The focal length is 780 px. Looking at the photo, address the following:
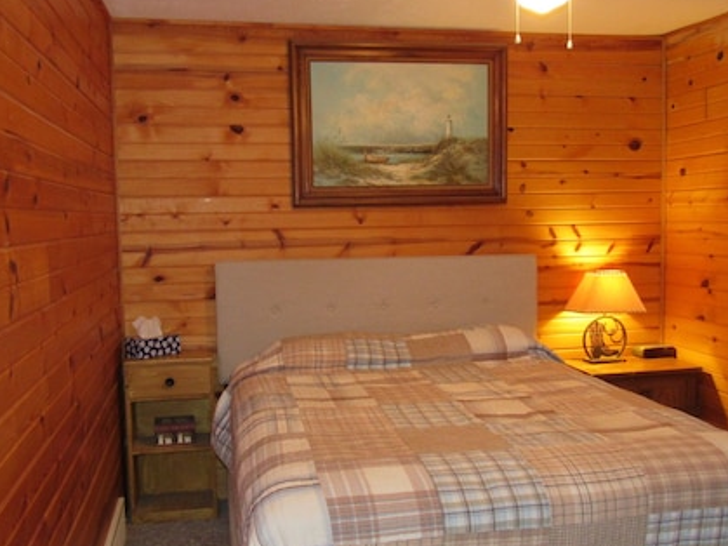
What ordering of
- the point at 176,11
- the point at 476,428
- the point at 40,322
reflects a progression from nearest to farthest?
the point at 40,322 < the point at 476,428 < the point at 176,11

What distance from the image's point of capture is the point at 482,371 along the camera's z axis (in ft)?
11.5

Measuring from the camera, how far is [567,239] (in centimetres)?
436

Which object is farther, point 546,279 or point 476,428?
point 546,279

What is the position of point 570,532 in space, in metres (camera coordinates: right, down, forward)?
(0.53, 0.67, 1.97)

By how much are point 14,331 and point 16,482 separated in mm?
341

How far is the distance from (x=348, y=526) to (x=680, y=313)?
303 cm

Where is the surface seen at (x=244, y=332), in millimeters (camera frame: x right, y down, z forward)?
(-608, 306, 3964)

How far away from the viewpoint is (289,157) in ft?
13.3

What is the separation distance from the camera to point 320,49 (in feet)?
13.2

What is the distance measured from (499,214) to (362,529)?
2678mm

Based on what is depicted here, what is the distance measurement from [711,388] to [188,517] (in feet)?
8.87

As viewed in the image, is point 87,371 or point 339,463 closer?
point 339,463

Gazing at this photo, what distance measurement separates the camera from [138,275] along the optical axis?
13.0 feet

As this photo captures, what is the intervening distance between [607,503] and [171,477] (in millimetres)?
2567

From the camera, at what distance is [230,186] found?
4.02m

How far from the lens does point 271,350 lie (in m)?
3.63

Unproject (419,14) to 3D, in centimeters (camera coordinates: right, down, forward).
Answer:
(27, -126, 384)

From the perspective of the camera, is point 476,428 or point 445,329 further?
point 445,329

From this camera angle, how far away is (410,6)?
3693 millimetres

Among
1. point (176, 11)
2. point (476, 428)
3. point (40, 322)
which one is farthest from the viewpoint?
point (176, 11)

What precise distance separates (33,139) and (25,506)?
94 cm

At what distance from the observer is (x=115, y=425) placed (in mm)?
3620
